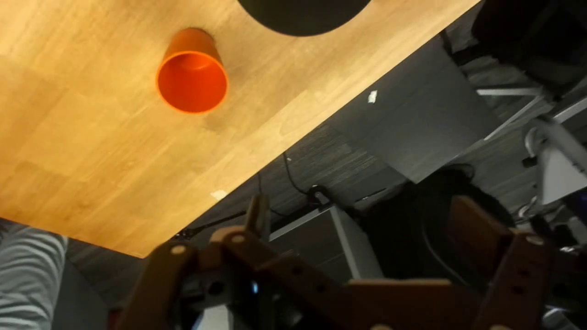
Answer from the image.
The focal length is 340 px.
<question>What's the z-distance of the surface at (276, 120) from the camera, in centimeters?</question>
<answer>53.5 centimeters.</answer>
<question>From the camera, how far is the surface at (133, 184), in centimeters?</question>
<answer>56.9 centimeters.</answer>
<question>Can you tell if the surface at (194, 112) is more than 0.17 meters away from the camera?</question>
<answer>Yes.</answer>
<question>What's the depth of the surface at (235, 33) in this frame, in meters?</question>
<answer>0.422 meters.</answer>
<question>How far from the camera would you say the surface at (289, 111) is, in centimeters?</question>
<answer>52.6 centimeters.</answer>
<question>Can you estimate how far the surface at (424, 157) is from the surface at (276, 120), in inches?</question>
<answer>27.7 inches.</answer>
